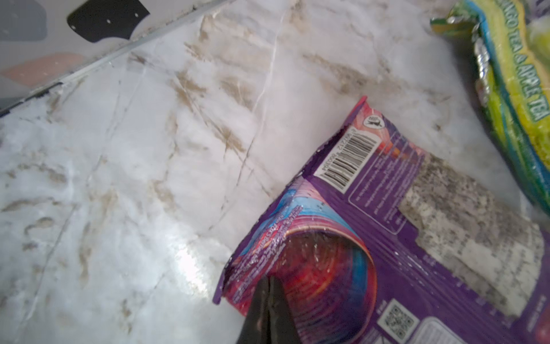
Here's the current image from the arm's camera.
The photo places point [437, 186] at a depth of 99 millimeters.
Of point [262, 99] and point [393, 189], the one farther from the camera is point [262, 99].
Point [347, 152] is at a depth of 101 millimeters.
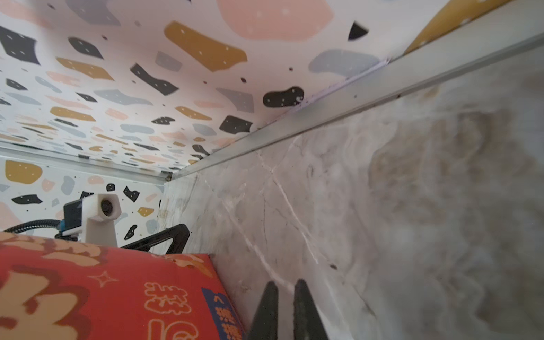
The photo places point [120, 35] at a depth of 169 millimeters.
Of point [100, 102] and point [486, 81], the one farther from the camera is point [100, 102].
Point [524, 145] is at a depth of 67 millimeters.
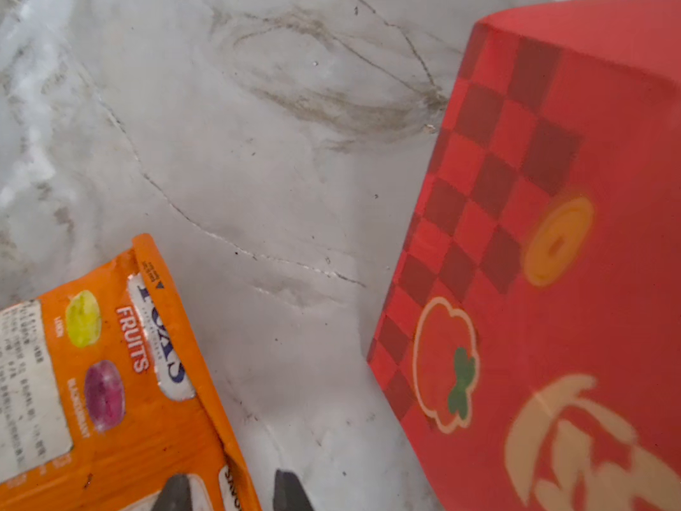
The photo places point [550, 209] at a depth of 95 millimeters.
Of point [66, 236] and point [602, 348], the one farther from the camera is point [66, 236].
Point [659, 299] is at a depth of 76 millimeters.
